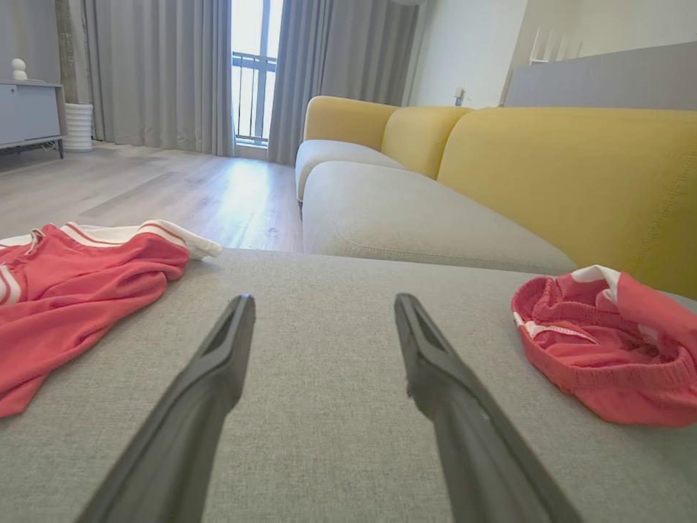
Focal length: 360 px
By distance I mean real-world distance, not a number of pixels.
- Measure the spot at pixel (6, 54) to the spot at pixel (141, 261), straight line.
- Roughly 3.12 m.
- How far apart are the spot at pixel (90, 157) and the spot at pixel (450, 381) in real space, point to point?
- It comes to 3.28 m.
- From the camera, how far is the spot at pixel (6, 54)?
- The spot at pixel (6, 54) sits about 2.15 m away.
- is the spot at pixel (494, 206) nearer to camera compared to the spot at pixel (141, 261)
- no
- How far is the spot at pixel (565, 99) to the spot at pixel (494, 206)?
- It's about 0.61 m.
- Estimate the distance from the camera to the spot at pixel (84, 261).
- Roughly 0.30 m.
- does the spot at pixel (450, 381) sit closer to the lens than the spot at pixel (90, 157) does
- yes
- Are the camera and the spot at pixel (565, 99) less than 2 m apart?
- yes
